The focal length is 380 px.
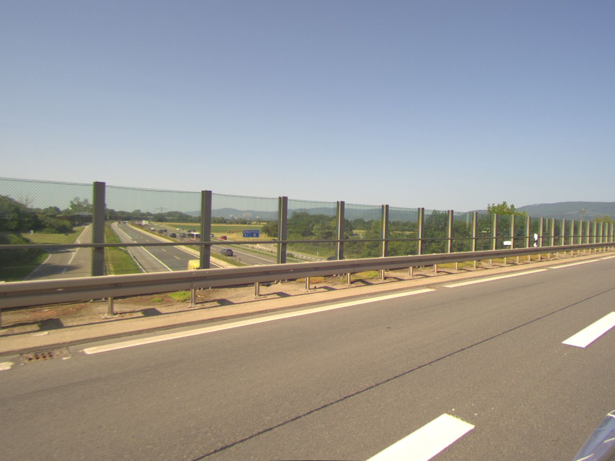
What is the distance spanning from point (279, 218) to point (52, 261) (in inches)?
181

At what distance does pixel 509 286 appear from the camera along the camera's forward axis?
1009cm

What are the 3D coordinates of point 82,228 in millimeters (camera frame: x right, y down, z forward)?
(-3866, -43, 6616)

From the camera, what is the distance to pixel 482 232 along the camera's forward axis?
16415 mm

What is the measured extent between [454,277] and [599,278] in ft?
15.9

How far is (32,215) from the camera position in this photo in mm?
6188

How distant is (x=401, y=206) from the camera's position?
12.5 m

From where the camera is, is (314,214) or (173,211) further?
(314,214)

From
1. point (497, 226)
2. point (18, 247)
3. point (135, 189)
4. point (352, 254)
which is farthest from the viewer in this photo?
point (497, 226)

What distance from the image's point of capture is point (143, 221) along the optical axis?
725 cm

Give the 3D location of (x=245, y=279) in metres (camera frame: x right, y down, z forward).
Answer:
(-1.14, 0.87, 7.05)

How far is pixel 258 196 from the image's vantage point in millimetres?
8855

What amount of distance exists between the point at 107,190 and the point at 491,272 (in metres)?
11.4

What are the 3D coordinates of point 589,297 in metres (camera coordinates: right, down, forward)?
(6.27, 1.42, 8.39)

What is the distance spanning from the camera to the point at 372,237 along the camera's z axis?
37.6 ft

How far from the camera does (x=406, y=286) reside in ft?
31.0

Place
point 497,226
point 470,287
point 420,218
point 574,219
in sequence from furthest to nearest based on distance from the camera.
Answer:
point 574,219, point 497,226, point 420,218, point 470,287

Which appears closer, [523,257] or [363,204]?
[363,204]

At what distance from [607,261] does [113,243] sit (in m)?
21.7

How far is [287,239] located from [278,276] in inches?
73.4

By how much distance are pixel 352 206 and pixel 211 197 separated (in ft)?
14.7

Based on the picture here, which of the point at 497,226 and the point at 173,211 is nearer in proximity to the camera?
the point at 173,211

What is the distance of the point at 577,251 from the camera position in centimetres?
2246
